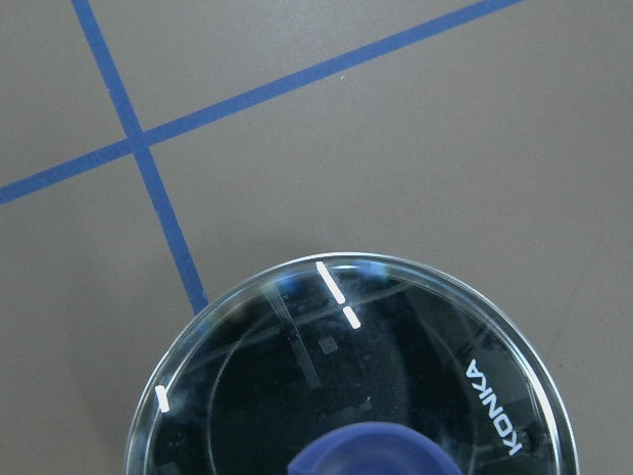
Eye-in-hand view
Q: Work out how far pixel (69,94) is from the camera's viewpoint. Roughly is fine. Answer in a sentence.
A: The distance between the lens and pixel (69,94) is 298 millimetres.
Q: depth of pixel (37,460)
Roughly is fine. Answer in a sentence.
A: Along the camera's viewing axis, pixel (37,460) is 267 millimetres out.
Q: Where along the depth axis is pixel (581,363), counting from the camera? Roughly is fine. Answer in a sentence.
A: Pixel (581,363) lies at roughly 284 millimetres from the camera.
Q: Estimate how far from the lens pixel (614,374) is. Roughly is fine. Answer in a sentence.
A: The distance from the camera to pixel (614,374) comes out to 284 millimetres.
Q: For this image, determine the depth of pixel (27,41). Roughly is fine. Answer in a sentence.
A: Measured from the camera, pixel (27,41) is 302 millimetres away.
Q: How much distance separates the camera from pixel (59,276)? Roughly is fine. Answer in a sentence.
A: In camera coordinates, pixel (59,276) has a depth of 282 millimetres.
